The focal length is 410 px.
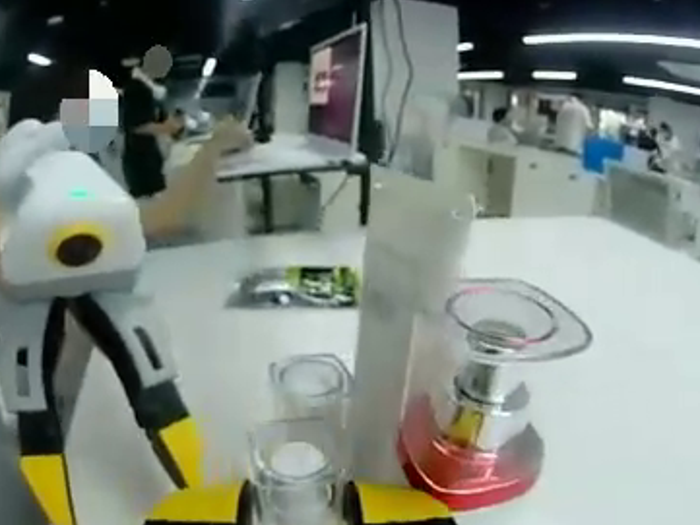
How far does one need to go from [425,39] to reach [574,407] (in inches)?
185.24

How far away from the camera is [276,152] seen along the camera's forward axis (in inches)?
32.93

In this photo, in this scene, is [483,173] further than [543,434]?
Yes

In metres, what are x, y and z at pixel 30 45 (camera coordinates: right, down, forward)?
(-3.768, -2.844, 3.383)

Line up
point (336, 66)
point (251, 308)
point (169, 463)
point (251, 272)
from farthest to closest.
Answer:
point (336, 66) → point (251, 272) → point (251, 308) → point (169, 463)

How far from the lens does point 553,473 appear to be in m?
0.231

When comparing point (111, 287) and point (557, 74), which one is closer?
point (111, 287)

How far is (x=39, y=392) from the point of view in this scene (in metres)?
0.146

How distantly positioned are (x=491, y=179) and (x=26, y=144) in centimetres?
355.5

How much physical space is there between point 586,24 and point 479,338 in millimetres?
5486

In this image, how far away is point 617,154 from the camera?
7.594ft

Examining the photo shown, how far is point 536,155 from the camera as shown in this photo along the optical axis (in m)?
2.988

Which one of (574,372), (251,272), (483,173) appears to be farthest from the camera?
(483,173)

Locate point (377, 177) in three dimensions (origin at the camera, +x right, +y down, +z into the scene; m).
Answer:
(0.010, -0.032, 0.151)

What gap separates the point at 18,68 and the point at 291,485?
6.144 metres

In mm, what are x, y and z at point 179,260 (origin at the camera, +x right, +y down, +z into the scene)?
(-264, -6, 603)

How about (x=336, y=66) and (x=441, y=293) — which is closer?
(x=441, y=293)

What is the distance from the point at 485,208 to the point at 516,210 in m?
0.641

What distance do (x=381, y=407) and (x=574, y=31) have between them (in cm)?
564.6

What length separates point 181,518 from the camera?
0.243ft

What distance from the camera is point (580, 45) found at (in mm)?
4096

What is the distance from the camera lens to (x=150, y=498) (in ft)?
0.656

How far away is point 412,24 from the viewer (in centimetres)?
402.9
